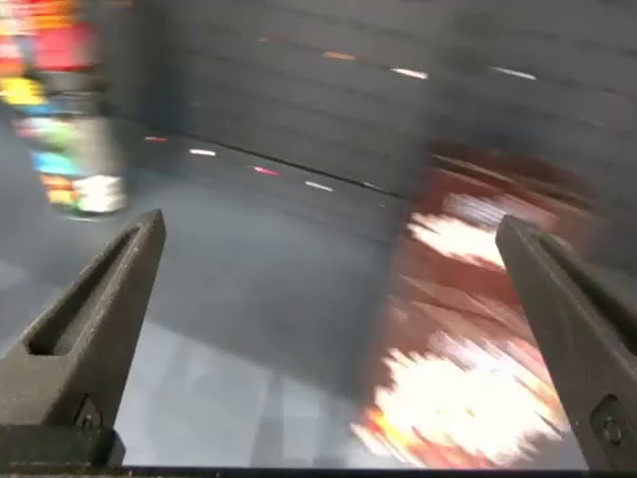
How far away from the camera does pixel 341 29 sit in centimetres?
33.3

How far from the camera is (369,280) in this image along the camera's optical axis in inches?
16.68

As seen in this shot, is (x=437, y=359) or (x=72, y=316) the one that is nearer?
(x=72, y=316)

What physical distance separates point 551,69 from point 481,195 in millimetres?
107

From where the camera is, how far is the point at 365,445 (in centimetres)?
31.6

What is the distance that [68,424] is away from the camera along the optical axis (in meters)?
0.068

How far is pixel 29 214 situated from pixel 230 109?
0.745ft

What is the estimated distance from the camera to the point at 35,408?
63 mm

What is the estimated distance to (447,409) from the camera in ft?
0.953

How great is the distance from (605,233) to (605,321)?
36.9 centimetres

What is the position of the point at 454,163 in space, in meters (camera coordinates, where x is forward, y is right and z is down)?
(0.334, 0.103, -0.057)

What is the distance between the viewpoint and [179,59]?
38.5 centimetres

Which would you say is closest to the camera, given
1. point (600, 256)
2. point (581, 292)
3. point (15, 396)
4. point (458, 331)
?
point (15, 396)

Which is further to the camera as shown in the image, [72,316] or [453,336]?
[453,336]

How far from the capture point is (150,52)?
0.387 m

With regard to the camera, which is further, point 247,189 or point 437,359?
point 247,189

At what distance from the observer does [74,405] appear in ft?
0.230

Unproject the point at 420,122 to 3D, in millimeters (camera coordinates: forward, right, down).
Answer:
(366, 85, -97)

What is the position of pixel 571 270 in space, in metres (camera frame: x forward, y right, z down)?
(0.099, 0.056, 0.007)

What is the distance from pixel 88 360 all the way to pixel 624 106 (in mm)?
383

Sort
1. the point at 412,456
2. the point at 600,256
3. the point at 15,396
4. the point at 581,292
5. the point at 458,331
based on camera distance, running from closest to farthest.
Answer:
1. the point at 15,396
2. the point at 581,292
3. the point at 458,331
4. the point at 412,456
5. the point at 600,256

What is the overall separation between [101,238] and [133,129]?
4.75 inches

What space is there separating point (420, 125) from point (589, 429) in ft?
1.027
